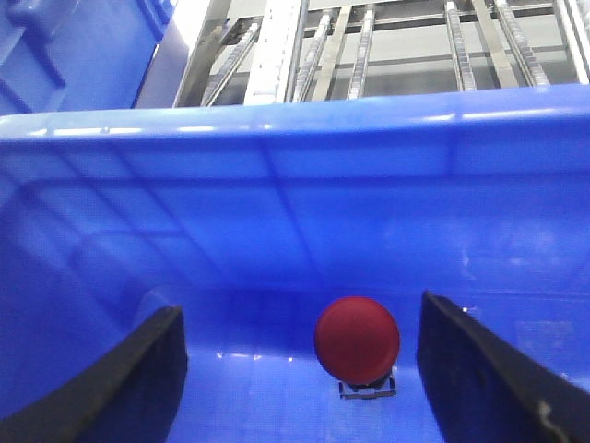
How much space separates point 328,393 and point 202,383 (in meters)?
0.08

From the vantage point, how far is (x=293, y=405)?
25.9 cm

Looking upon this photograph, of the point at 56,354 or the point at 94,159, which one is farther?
the point at 56,354

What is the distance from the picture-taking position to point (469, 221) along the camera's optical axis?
200 mm

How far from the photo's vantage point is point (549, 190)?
0.17m

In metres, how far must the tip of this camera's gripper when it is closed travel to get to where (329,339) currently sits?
0.09

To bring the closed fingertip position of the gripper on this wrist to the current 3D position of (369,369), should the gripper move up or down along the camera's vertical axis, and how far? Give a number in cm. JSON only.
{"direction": "down", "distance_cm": 3.5}

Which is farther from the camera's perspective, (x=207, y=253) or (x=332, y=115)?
(x=207, y=253)

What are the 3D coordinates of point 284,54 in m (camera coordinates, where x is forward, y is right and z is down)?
(0.446, -0.014, -0.154)

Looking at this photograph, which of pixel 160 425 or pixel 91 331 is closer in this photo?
pixel 160 425

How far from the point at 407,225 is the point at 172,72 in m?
0.31

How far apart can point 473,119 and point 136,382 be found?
125 mm

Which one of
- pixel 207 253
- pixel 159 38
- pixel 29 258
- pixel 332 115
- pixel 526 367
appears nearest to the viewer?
pixel 526 367

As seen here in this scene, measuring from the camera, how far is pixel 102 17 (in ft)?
1.24

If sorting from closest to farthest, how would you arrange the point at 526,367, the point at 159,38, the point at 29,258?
1. the point at 526,367
2. the point at 29,258
3. the point at 159,38

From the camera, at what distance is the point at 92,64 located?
366mm

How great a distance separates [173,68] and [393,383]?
0.34 m

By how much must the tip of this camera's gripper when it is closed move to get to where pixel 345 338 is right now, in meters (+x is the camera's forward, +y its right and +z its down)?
(0.083, 0.020, 0.024)

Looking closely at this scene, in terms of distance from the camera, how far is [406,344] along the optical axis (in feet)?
0.86

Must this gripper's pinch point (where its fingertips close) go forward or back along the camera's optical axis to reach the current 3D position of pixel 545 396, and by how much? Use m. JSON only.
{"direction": "back", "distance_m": 0.046}

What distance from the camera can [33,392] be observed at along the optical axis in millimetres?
228

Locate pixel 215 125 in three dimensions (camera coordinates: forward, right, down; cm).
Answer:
(17.0, -3.1, -3.2)

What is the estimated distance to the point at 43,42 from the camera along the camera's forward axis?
1.014 ft

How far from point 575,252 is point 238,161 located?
16.1 cm

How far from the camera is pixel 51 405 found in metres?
0.07

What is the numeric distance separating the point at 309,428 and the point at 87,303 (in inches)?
5.78

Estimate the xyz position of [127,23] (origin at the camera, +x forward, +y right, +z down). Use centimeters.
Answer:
(41.5, -15.5, -17.1)
